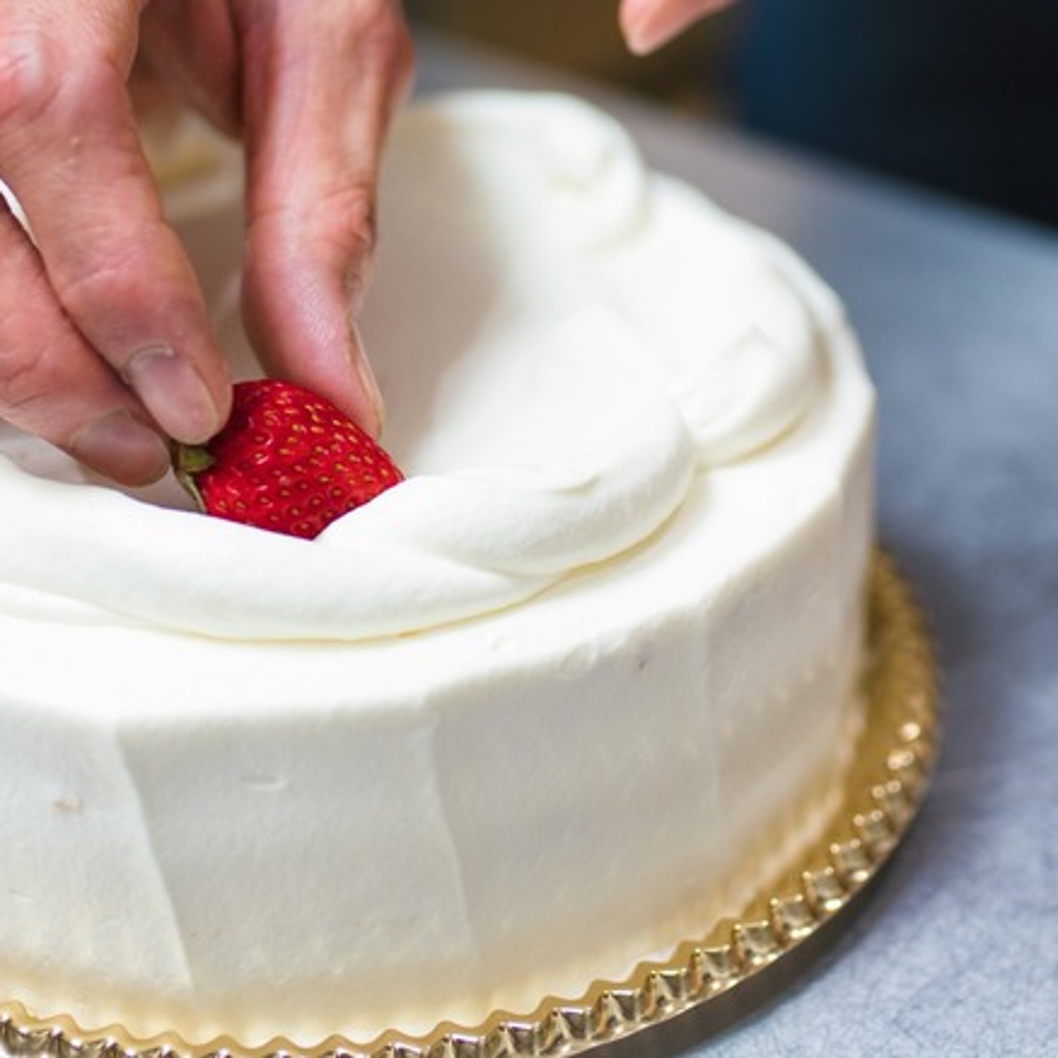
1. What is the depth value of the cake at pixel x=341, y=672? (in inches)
15.4 inches
